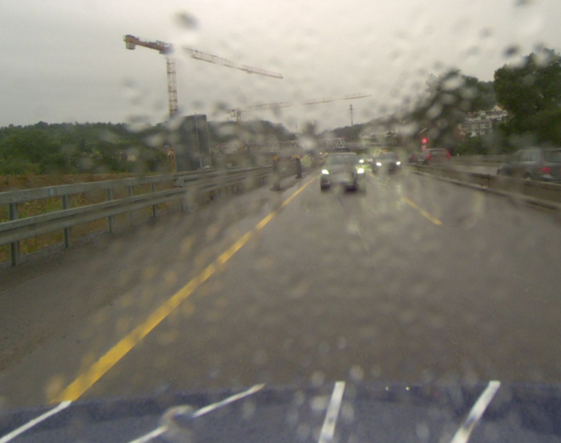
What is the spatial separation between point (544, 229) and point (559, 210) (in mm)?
1862

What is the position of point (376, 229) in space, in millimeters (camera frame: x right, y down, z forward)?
(2031, 163, 9378)

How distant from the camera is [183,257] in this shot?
8091mm

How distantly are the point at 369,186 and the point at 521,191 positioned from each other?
340 inches

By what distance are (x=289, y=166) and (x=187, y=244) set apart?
26.3 meters

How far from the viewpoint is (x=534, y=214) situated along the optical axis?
33.3ft

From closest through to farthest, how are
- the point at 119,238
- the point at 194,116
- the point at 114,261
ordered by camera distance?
the point at 114,261
the point at 119,238
the point at 194,116

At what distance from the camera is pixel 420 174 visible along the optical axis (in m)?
27.3

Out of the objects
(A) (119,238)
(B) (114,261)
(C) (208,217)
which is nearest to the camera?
(B) (114,261)

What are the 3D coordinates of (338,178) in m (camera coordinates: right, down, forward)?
(2.28, -1.61, 16.97)

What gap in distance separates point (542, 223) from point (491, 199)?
4.68 meters

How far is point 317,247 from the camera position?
805 cm

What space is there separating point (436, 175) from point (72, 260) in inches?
710

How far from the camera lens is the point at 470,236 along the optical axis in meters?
8.17

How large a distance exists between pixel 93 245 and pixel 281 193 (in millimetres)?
9748

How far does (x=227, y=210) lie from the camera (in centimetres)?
1417

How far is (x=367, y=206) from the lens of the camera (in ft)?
42.5

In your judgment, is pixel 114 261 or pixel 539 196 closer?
pixel 114 261

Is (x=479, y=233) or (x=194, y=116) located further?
(x=194, y=116)

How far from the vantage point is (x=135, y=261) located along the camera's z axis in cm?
808

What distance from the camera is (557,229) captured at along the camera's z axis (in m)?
8.18

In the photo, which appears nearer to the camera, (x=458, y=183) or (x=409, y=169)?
(x=458, y=183)

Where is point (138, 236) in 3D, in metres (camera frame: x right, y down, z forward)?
(-2.99, 0.27, 10.66)
